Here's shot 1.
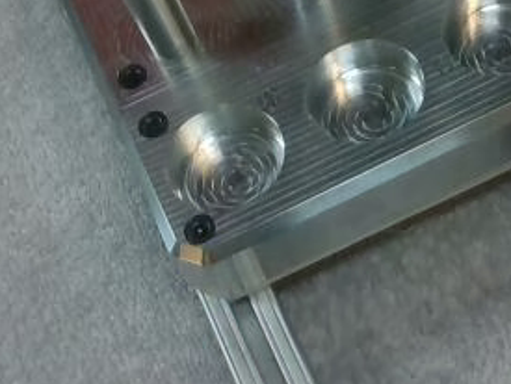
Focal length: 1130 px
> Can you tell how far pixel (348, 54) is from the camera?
38.7 cm
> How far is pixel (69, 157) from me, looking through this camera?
46.4 cm
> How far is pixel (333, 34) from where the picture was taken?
39.2 cm
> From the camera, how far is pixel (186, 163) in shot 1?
38.1 cm
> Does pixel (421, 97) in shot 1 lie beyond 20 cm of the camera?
yes
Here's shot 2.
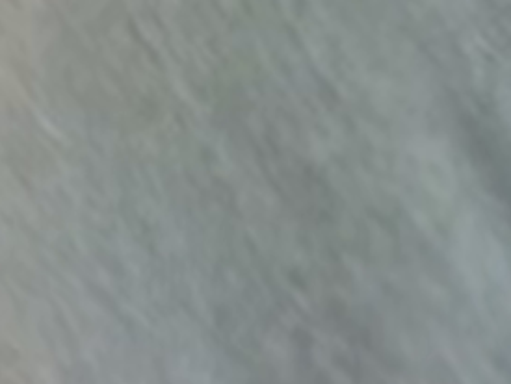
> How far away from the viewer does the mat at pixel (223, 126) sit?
26.1 cm
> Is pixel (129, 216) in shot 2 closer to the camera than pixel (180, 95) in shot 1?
yes
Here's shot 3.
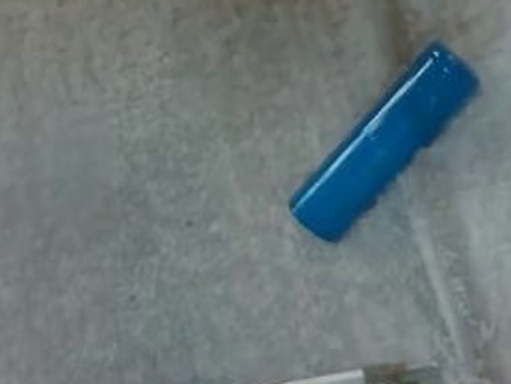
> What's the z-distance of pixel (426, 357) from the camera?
31.4 cm
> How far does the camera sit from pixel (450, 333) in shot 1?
39.1 cm
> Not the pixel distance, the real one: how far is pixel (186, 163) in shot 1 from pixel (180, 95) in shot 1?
2.7 cm
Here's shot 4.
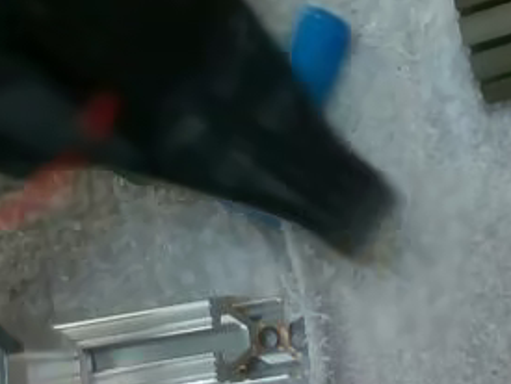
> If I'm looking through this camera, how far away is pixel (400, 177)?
33.4 cm
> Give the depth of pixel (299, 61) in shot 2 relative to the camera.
24.9 cm
